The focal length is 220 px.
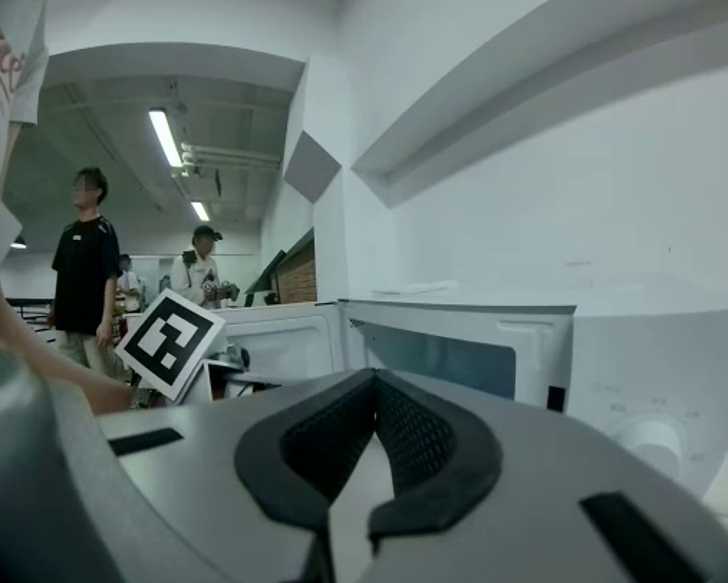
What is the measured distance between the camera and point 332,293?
0.876m

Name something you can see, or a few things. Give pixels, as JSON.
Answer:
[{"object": "control panel", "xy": [658, 430]}]

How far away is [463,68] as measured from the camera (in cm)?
29.0

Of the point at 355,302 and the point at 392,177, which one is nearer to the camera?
the point at 355,302

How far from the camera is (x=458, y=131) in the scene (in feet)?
1.586

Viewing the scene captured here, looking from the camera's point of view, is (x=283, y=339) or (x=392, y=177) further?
(x=392, y=177)

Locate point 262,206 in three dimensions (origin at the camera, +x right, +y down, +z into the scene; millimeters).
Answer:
(-2235, -1796, 4254)

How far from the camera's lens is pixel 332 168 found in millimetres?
765

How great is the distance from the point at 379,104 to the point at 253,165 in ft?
9.597

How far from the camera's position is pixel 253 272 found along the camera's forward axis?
4850mm

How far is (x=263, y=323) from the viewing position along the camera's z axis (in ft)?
1.076

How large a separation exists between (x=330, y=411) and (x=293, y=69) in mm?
1384

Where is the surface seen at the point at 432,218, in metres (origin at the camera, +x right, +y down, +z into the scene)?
(0.215, -0.225, 0.629)

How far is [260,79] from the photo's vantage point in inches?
30.51

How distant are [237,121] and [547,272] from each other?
3401 mm

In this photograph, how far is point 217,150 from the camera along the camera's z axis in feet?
7.212

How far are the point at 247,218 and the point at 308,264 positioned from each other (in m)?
3.738

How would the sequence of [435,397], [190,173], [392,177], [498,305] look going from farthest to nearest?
[190,173], [392,177], [498,305], [435,397]
